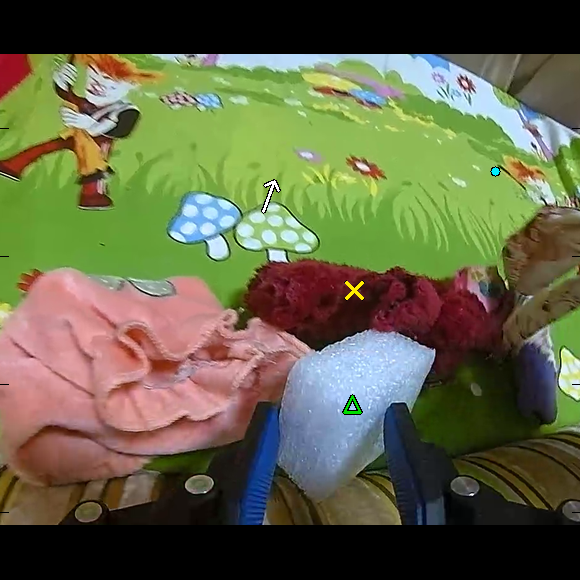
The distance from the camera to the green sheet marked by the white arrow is 300 millimeters.
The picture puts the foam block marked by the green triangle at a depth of 106 millimeters.
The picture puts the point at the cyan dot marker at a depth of 459 millimeters.
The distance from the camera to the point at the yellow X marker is 166 millimeters.
